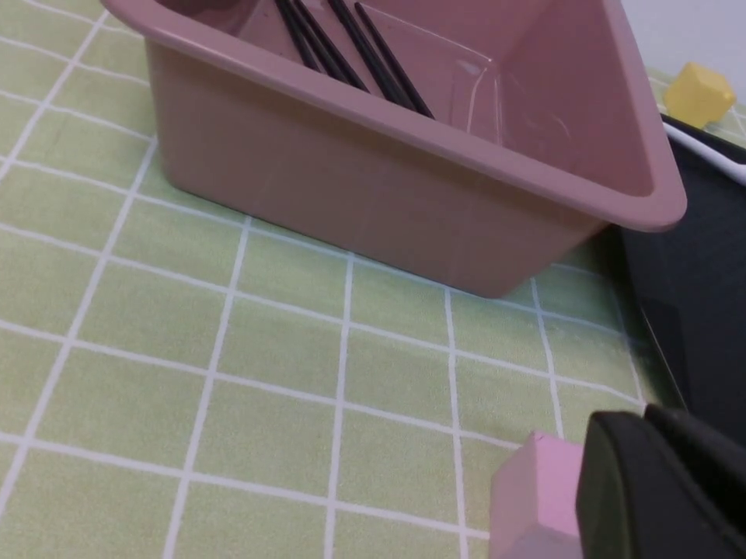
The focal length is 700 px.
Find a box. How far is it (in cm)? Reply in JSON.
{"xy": [371, 187], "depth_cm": 27.2}
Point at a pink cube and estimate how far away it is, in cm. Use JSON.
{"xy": [539, 498], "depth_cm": 22.0}
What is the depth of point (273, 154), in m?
0.267
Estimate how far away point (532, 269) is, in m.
0.300
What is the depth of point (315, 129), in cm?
25.1
